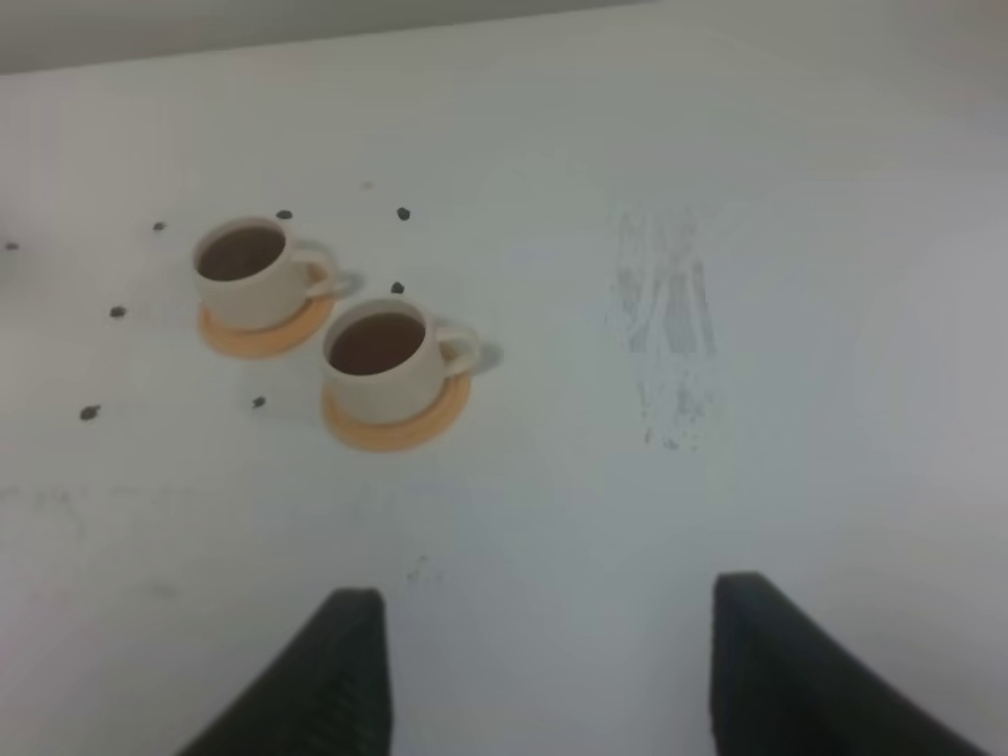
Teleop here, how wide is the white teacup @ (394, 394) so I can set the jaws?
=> I'd put it at 0.057 m.
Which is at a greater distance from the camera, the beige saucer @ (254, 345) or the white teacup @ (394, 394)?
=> The beige saucer, by depth.
